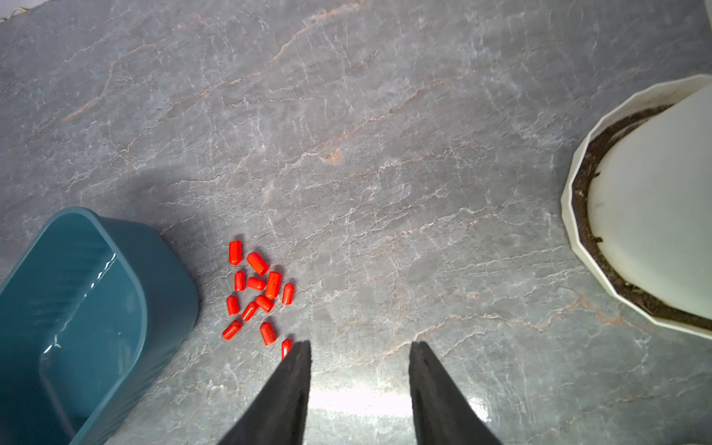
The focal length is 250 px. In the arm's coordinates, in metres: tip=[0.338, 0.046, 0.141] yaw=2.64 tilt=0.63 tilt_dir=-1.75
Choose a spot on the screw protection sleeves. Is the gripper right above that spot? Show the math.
Screw protection sleeves: pixel (273, 285)
Spot straight below the gripper: (391, 299)
Error right in the image: about -0.112 m
Error up in the image: about 0.008 m
Image right, in the arm's axes = (cos(yaw), sin(yaw)) = (cos(2.64), sin(2.64)) = (-0.877, 0.481)
Image up, in the arm's axes = (-sin(yaw), cos(yaw)) = (-0.481, -0.877)
Move = error right * image right + error up * image up = -0.112 * (-0.877, 0.481) + 0.008 * (-0.481, -0.877) = (0.094, -0.061) m
Target = tip + move = (0.338, 0.046) + (0.094, -0.061) = (0.432, -0.015) m
Distance to move = sqrt(0.094^2 + (-0.061)^2) = 0.112 m
Lined up (within 0.02 m)? 0.112 >= 0.02, so no
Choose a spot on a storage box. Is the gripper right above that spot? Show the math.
Storage box: pixel (166, 277)
Spot straight below the gripper: (391, 299)
Error right in the image: about -0.206 m
Error up in the image: about 0.015 m
Image right, in the arm's axes = (cos(yaw), sin(yaw)) = (cos(2.64), sin(2.64)) = (-0.877, 0.481)
Image up, in the arm's axes = (-sin(yaw), cos(yaw)) = (-0.481, -0.877)
Move = error right * image right + error up * image up = -0.206 * (-0.877, 0.481) + 0.015 * (-0.481, -0.877) = (0.173, -0.112) m
Target = tip + move = (0.338, 0.046) + (0.173, -0.112) = (0.511, -0.066) m
Distance to move = sqrt(0.173^2 + (-0.112)^2) = 0.206 m
Lined up (within 0.02 m)? 0.206 >= 0.02, so no
